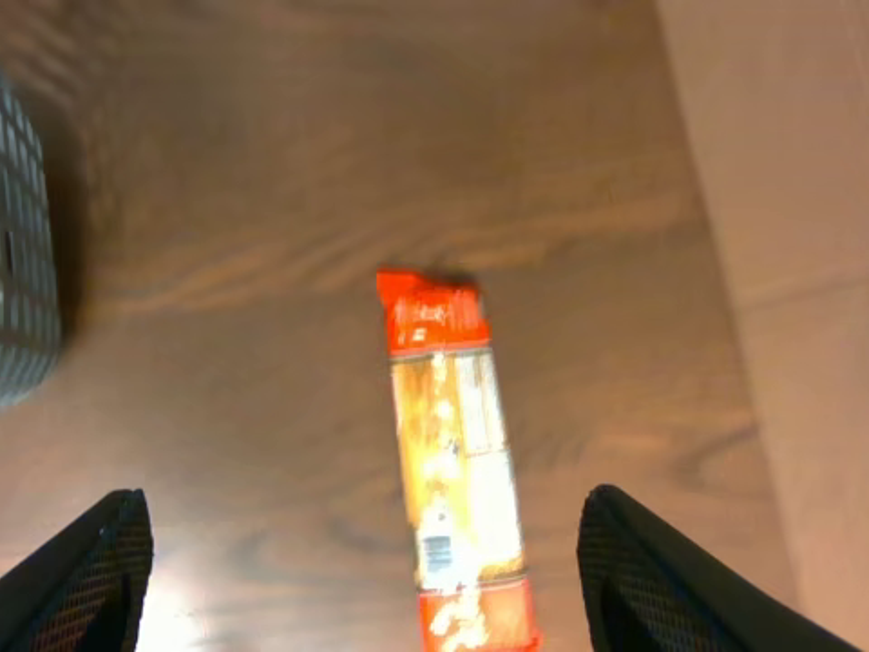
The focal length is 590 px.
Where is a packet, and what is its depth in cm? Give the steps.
Position in the image: (475, 596)
Endpoints: (402, 469), (507, 453)
Span in pixels = sqrt((507 - 402)^2 + (469 - 453)^2) = 106 px
Physical span: about 8.4 cm
Depth = focal length * physical span / span in pixels = 590 * 8.4 / 106 = 46.8 cm
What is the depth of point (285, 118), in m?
0.509
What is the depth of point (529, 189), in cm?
53.5
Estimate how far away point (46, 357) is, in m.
0.387
